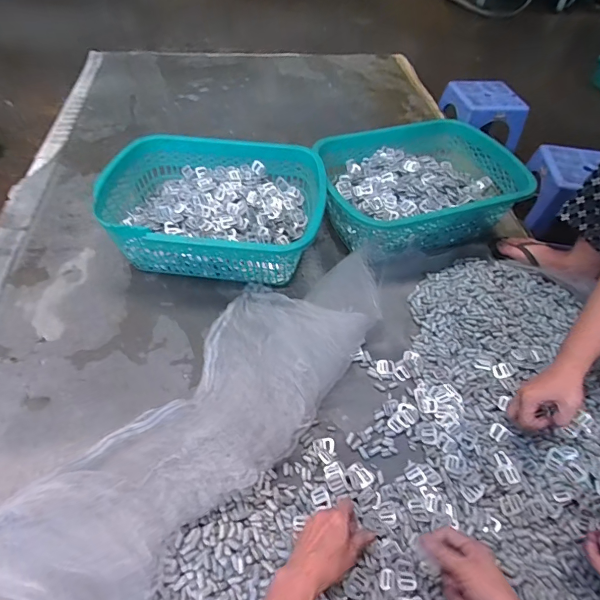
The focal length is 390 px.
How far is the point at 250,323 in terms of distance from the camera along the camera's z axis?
0.740 metres

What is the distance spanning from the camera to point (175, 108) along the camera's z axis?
137.0 cm

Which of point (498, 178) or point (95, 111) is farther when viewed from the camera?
point (95, 111)

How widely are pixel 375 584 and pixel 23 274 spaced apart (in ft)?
2.893

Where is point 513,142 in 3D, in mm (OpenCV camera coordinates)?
(757, -557, 1392)

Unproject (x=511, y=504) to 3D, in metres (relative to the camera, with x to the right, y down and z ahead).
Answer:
(0.316, 0.306, 0.587)

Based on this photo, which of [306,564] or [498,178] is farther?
[498,178]

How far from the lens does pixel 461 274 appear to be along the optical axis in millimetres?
877

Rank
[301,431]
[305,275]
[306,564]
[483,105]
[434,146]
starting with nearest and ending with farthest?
1. [306,564]
2. [301,431]
3. [305,275]
4. [434,146]
5. [483,105]

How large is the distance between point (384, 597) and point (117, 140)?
1.321 m

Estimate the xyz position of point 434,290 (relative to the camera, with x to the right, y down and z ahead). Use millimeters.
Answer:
(293, -21, 853)

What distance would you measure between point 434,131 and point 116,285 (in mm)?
896

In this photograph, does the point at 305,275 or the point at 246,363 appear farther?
the point at 305,275

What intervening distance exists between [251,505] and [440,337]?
468 mm

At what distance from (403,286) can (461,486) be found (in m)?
0.401

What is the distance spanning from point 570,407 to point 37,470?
0.778 metres

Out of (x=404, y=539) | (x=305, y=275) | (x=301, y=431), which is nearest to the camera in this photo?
(x=404, y=539)

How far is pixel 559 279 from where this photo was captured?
2.817ft

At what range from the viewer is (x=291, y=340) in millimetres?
670

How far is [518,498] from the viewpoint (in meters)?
0.589

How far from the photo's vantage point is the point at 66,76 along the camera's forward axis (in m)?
1.790

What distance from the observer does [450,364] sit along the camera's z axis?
0.741 m

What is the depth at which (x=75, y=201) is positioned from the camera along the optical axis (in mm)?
1016
